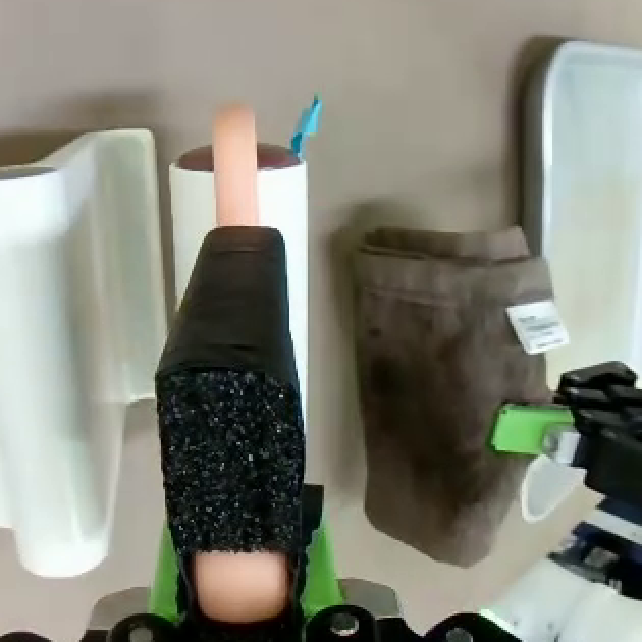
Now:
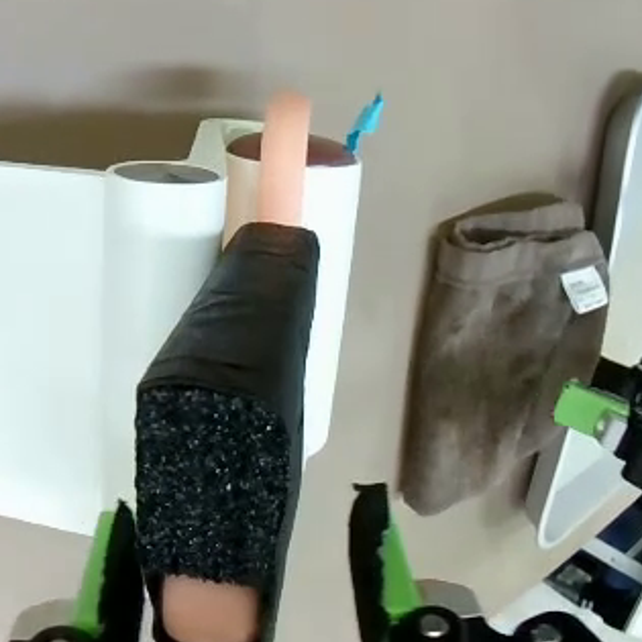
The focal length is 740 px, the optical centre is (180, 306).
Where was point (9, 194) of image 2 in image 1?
out of view
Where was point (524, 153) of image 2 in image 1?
[435, 131]
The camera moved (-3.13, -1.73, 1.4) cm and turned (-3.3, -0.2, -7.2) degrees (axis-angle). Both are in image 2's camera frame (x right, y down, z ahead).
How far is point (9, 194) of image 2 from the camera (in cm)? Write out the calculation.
Same point in image 1: out of view, so can't triangulate
Depth by eye ≈ 17.1 cm
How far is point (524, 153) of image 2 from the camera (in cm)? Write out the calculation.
Same point in image 1: (435, 131)
Lens distortion: too large to triangulate
Depth by eye ≈ 36.3 cm
